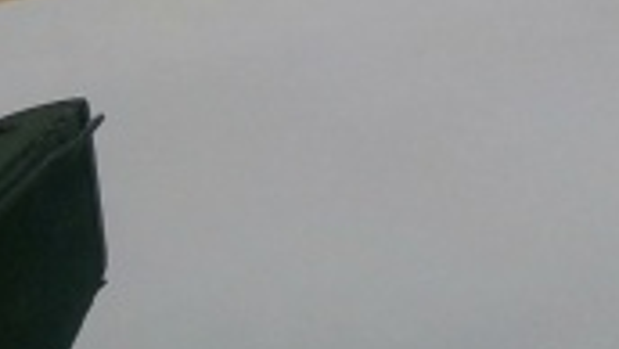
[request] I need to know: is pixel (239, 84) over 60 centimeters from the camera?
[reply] No
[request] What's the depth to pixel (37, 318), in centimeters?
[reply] 8.6 centimeters
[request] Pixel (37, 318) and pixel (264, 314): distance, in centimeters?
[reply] 14.6 centimeters
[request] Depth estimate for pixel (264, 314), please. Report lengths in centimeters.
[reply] 22.9 centimeters
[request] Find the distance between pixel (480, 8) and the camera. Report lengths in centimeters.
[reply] 37.8 centimeters
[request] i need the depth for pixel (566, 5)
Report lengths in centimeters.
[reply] 37.5 centimeters
